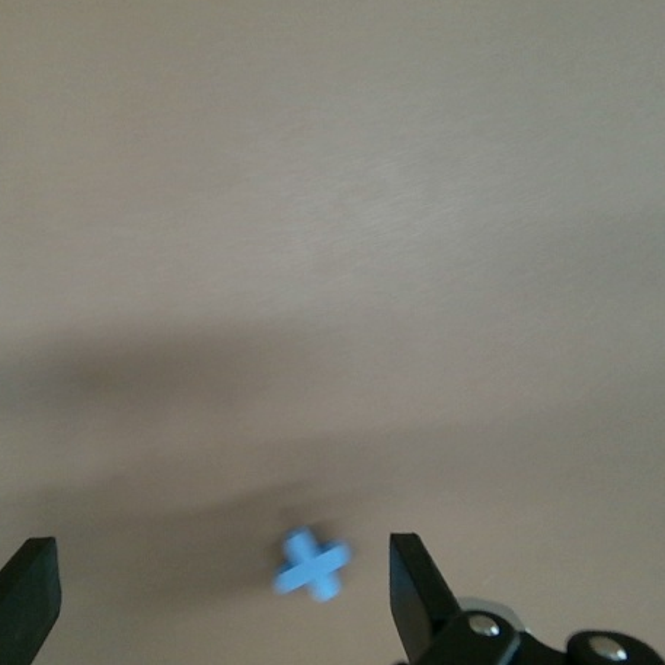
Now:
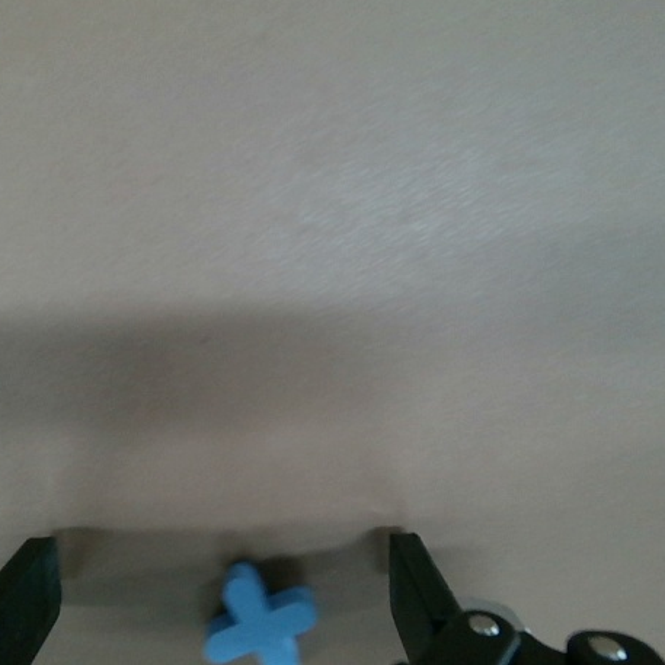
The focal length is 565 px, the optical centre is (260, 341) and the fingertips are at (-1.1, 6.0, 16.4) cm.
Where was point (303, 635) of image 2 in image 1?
[342, 568]
